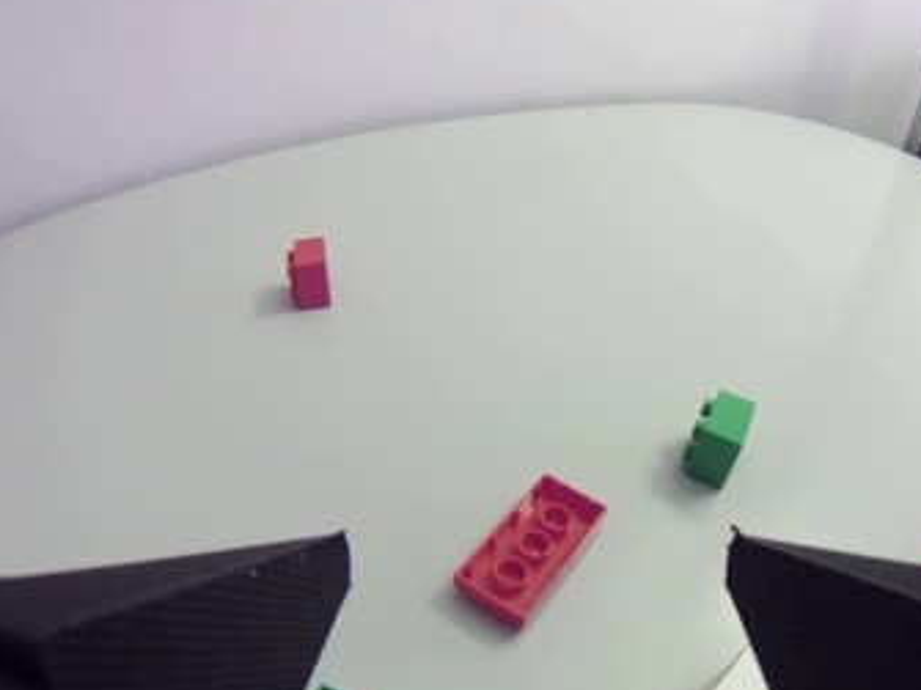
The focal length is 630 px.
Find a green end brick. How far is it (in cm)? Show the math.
Pixel: (718, 432)
Edge pixels: (700, 478), (735, 398)
Size in pixels = sqrt((735 - 700)^2 + (478 - 398)^2) = 87 px
Actual size ≈ 4.0 cm
Distance = focal length * actual size / size in pixels = 630 * 4.0 / 87 = 29.0 cm
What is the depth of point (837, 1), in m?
0.816
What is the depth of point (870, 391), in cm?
34.9
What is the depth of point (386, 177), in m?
0.492
